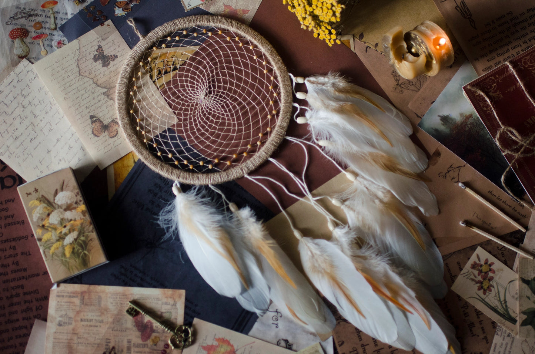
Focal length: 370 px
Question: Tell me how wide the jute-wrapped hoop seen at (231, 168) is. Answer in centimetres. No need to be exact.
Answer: 16 centimetres

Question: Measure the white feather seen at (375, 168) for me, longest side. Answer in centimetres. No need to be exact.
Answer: 15 centimetres

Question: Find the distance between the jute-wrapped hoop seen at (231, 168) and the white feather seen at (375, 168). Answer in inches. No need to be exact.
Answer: 5 inches

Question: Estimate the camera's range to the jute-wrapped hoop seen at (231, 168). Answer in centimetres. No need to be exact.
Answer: 34 centimetres

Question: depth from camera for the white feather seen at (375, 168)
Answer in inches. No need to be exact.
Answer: 13 inches

